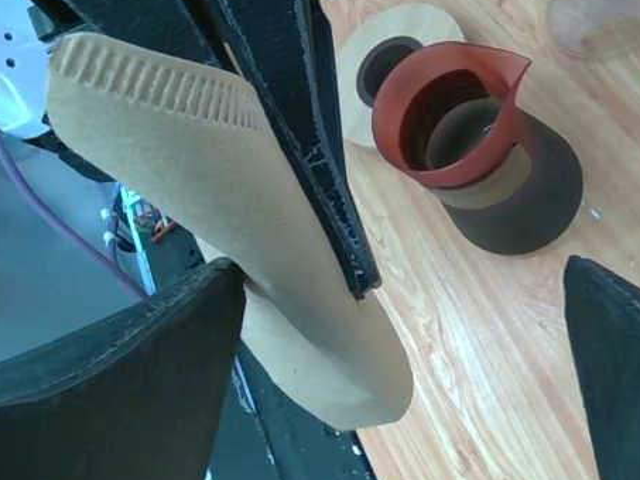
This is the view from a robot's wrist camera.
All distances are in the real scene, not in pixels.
How far is point (425, 2) to point (74, 62)? Reply in plain English.
Straight line: 435 mm.

Which lies at the greater depth: point (425, 2) or point (550, 181)? Reply in plain English.
That would be point (425, 2).

Which one is closer up, point (43, 143) or point (74, 62)? Reply in plain English.
Point (74, 62), by the look of it.

Please give distance of point (149, 280) from point (493, 328). Reply in plain English.
The distance is about 323 mm.

